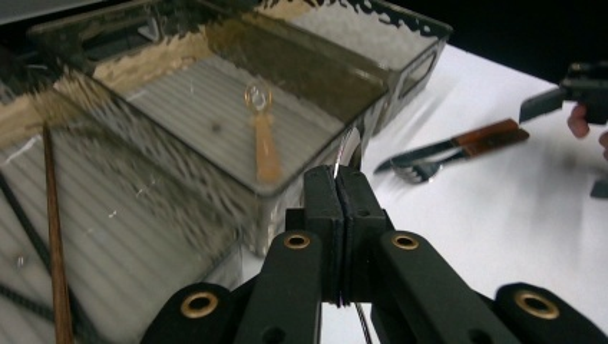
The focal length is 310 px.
Based on this photo, what's the distance between pixel (412, 78) and pixel (459, 197)? In cm, please. Answer: approximately 13.5cm
What's the length of the vector from pixel (151, 218) to pixel (389, 121)? In cm, please. Answer: approximately 25.0cm
What's the distance from my viewpoint to pixel (412, 78)? In cm, please. Answer: approximately 33.2cm
Depth-wise, pixel (499, 231) or pixel (260, 89): which comes first? Answer: pixel (499, 231)
Please determine how far apart pixel (561, 105) and pixel (260, 89) are. In cm, please. Answer: approximately 30.0cm
Which is nearest the camera out of pixel (151, 218) and pixel (389, 121)? Answer: pixel (151, 218)
Could you estimate how far pixel (459, 197) is from the camera? In cm, please. Answer: approximately 28.5cm
Distance of pixel (561, 105) from the lens? In cm, please. Answer: approximately 29.0cm
